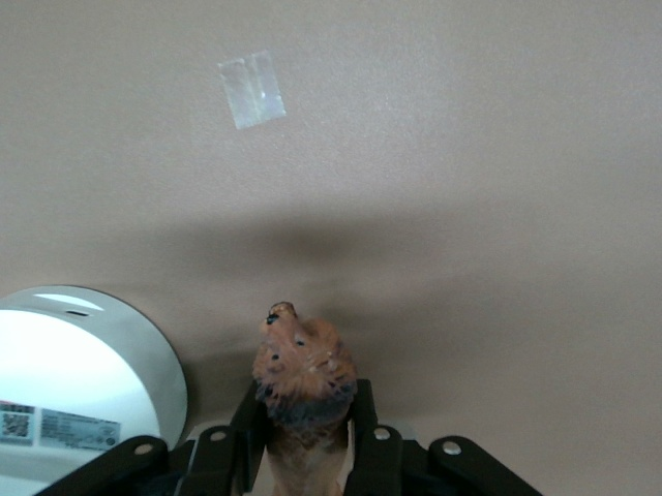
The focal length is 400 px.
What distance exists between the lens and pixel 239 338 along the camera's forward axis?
0.20 m

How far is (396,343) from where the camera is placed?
0.685 ft

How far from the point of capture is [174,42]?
6.94 inches

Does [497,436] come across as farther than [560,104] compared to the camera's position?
Yes

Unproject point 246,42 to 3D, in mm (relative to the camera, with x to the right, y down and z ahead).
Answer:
(-39, -94, 178)

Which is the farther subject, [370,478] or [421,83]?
[421,83]

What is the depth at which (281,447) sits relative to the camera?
13.3cm

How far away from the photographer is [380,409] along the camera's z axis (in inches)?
8.49

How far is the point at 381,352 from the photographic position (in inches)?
8.24

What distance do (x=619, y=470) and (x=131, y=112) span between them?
324 mm

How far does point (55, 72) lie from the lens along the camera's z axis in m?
0.18

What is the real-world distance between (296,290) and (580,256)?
14.7 cm

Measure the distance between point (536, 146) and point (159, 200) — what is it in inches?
7.20

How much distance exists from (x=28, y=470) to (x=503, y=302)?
9.32 inches

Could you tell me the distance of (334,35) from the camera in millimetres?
179

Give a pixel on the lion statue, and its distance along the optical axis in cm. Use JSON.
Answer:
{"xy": [303, 377], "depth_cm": 12.7}

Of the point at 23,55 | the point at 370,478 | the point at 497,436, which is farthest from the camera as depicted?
the point at 497,436

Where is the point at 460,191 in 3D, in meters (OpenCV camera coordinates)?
(0.062, -0.030, 0.196)
